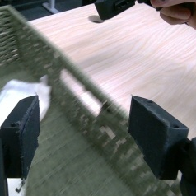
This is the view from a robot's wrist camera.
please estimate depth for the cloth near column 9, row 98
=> 28.4 cm
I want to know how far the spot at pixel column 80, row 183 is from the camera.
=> 24.1 cm
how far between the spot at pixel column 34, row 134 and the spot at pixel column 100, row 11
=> 17.0 cm
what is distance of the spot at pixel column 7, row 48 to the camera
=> 32.3 cm
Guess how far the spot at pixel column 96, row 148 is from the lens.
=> 27.5 cm
